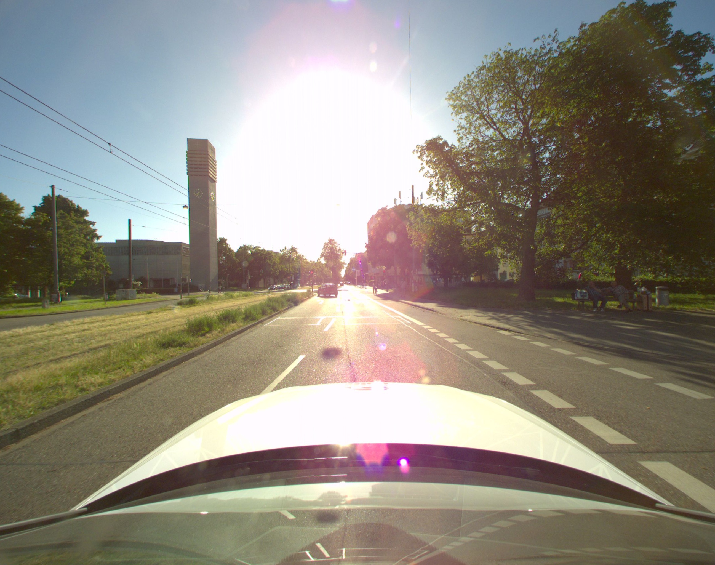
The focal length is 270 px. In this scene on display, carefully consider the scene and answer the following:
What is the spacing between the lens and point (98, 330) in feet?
28.4

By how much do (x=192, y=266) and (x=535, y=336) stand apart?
79805mm

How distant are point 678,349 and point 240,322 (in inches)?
457

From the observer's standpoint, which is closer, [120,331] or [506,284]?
[120,331]

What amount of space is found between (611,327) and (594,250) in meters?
16.1

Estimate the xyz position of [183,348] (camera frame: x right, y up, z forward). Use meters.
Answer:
(-3.94, -1.46, 5.90)

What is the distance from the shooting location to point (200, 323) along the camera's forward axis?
8.20 meters

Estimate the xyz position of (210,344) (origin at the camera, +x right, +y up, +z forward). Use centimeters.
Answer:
(-369, -152, 647)

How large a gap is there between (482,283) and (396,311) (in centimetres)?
3466

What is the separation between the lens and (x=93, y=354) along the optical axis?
17.0 feet

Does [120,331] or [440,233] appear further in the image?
[440,233]

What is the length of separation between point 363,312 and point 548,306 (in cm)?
856

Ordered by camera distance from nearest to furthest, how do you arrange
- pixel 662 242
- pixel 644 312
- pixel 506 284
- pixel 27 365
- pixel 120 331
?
pixel 27 365
pixel 120 331
pixel 644 312
pixel 662 242
pixel 506 284

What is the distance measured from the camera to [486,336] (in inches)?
284

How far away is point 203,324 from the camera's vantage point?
27.5 ft

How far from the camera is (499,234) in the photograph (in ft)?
49.0

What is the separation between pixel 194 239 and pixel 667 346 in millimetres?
82531

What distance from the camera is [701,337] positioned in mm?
6337

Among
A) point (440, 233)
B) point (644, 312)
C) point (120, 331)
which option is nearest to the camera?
point (120, 331)

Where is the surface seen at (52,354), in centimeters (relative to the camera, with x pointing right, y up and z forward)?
(-634, -149, 548)

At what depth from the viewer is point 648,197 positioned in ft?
44.9

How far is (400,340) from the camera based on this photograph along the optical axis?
6.76 metres

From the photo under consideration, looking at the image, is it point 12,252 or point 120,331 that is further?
point 12,252
